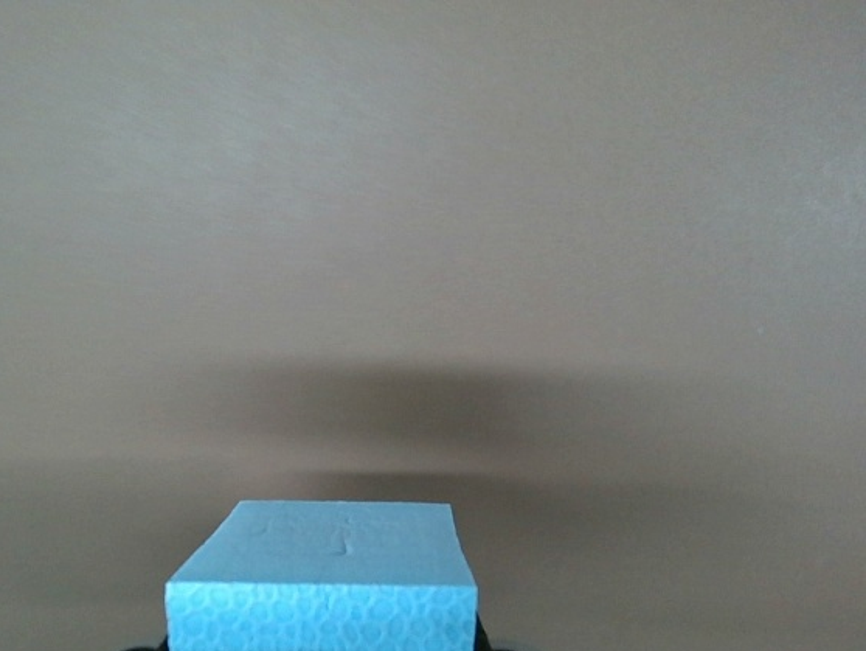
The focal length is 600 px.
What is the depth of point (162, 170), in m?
0.23
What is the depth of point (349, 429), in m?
0.26
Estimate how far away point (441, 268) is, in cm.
24.3
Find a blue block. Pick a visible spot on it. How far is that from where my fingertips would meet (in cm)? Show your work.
Where the fingertips would meet: pixel (336, 607), depth ≈ 16.4 cm
Blue block: pixel (323, 617), depth ≈ 11.3 cm
Ahead = object depth - fingertip depth = 11.3 - 16.4 = -5.1 cm
Right of the fingertips ≈ 0.1 cm
Down from the fingertips ≈ -1.7 cm
Total distance = √(ahead² + right² + down²) = √((-5.1)² + 0.1² + (-1.7)²) = 5.4 cm
